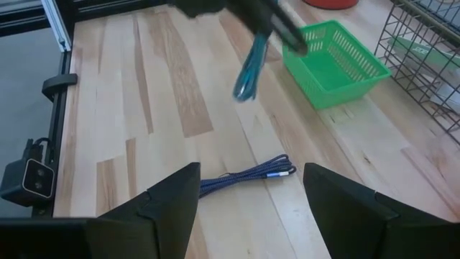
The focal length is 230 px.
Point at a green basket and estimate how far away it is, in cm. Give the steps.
Location: (334, 61)
Endpoints: (305, 26), (358, 97)
Size in the image = sqrt((358 - 305)^2 + (97 - 26)^2) = 89 px
Actual size: about 15.4 cm
Depth = focal length * actual size / size in the image = 230 * 15.4 / 89 = 39.8 cm
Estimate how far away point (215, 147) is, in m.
0.344
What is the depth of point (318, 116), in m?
0.367
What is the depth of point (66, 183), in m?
0.321
